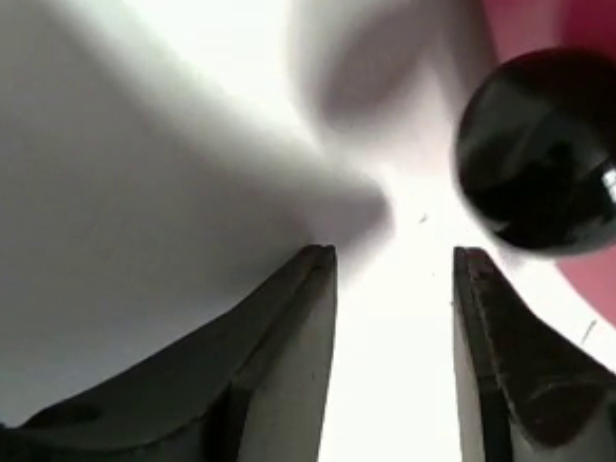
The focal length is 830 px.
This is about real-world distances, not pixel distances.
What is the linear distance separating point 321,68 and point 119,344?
0.174 ft

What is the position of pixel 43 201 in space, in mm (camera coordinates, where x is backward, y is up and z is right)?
(-111, 4, -33)

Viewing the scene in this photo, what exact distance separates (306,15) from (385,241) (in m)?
0.058

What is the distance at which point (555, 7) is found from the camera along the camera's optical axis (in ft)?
0.368

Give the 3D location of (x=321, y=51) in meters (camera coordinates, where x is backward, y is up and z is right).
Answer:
(-0.126, 0.028, 0.002)

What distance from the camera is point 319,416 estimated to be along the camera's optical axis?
0.133m

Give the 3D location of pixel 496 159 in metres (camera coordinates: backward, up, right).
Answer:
(-0.108, 0.010, 0.025)

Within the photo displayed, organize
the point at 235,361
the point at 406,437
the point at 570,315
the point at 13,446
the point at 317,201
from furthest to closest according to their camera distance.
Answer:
the point at 570,315, the point at 406,437, the point at 317,201, the point at 235,361, the point at 13,446

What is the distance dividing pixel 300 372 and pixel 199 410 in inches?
1.42

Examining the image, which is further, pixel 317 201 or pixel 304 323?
pixel 317 201

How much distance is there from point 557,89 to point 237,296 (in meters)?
0.068

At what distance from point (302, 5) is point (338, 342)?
0.079 m

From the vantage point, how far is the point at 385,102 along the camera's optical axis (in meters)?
0.142

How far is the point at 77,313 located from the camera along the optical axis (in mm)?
125

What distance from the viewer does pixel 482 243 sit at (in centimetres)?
19.0

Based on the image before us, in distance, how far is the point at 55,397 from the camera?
13.2 cm

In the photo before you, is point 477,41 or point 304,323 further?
point 477,41

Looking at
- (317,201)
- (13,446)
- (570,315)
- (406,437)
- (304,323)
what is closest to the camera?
(13,446)

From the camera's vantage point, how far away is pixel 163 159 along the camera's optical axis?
119 millimetres

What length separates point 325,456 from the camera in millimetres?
197

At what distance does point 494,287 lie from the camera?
11.6 cm

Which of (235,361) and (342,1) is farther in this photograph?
(342,1)
